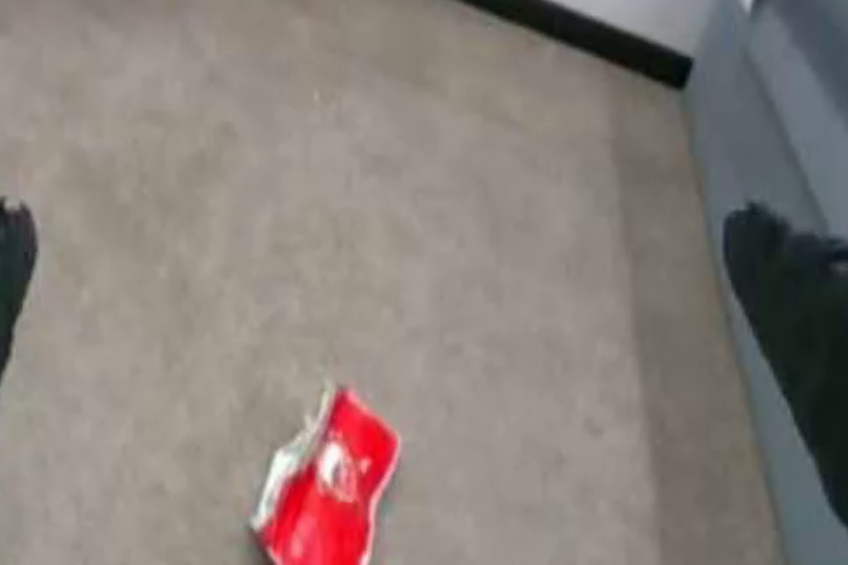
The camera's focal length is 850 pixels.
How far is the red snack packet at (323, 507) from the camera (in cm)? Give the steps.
Physical span: about 8.8 cm
Opposite edges: (263, 492), (374, 521)
Apparent span = sqrt((374 - 263)^2 + (521 - 492)^2) = 115 px
Distance from the camera = focal length * physical span / apparent span = 850 * 8.8 / 115 = 65.0 cm
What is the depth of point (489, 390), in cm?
80.7
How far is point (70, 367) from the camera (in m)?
0.696
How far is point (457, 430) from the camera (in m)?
0.759
